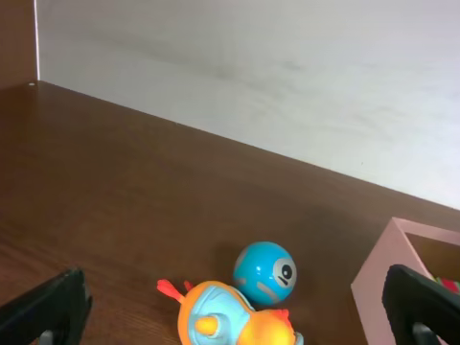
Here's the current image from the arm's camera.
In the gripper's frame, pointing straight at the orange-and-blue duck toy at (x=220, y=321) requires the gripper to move down.
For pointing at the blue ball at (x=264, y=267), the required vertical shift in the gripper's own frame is down.
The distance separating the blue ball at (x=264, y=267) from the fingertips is 189mm.
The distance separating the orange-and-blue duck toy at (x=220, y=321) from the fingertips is 146mm.
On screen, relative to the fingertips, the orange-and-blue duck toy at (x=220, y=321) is lower.
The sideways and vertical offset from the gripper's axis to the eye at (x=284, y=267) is 40mm right and 127mm down.
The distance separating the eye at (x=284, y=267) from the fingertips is 195mm.
